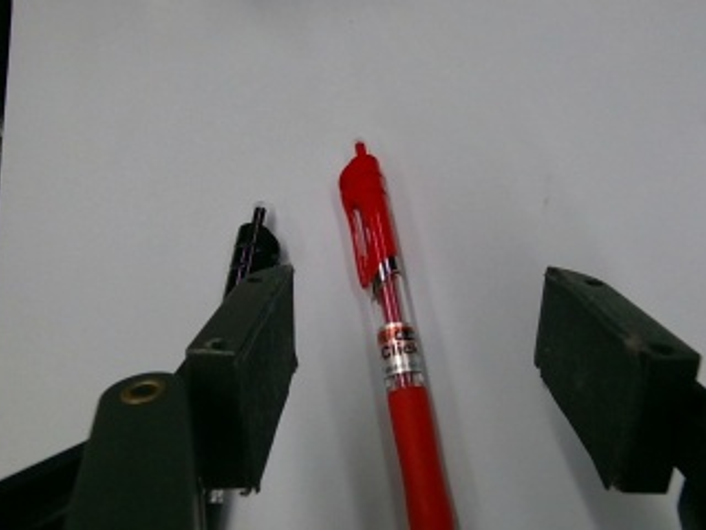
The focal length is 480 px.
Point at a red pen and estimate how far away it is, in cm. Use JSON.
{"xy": [362, 177], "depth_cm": 17.2}
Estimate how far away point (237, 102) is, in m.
0.205
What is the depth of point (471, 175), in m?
0.181
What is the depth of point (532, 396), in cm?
14.4
